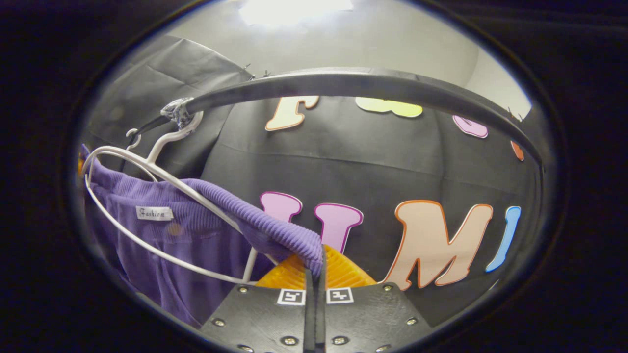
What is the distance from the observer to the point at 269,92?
8.0cm

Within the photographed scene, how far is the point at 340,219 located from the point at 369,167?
0.168 meters

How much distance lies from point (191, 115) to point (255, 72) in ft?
3.370

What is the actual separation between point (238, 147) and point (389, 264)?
661 millimetres

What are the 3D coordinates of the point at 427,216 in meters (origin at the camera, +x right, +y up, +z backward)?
(0.264, -0.096, -0.291)

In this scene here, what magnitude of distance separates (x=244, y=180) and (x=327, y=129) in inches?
13.16

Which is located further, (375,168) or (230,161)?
(230,161)

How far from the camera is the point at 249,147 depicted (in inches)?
21.30

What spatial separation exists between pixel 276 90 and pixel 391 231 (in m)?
0.382

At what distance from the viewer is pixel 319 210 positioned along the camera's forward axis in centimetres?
39.7

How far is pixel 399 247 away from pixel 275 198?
36.7 centimetres

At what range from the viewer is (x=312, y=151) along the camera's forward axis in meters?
0.463

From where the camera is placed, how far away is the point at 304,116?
1.723ft

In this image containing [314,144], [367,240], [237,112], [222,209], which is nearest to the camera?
[222,209]

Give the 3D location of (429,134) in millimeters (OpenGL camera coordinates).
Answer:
(354, 163, -373)

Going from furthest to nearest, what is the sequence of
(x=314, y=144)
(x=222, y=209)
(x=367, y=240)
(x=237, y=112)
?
(x=237, y=112) > (x=314, y=144) > (x=367, y=240) > (x=222, y=209)

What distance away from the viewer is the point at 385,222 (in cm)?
34.0

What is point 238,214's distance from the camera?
0.103m

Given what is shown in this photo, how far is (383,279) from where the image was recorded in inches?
11.42

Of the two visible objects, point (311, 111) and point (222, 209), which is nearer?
point (222, 209)

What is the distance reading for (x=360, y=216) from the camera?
0.361 m

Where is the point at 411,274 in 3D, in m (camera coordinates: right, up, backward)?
(0.243, -0.270, -0.269)
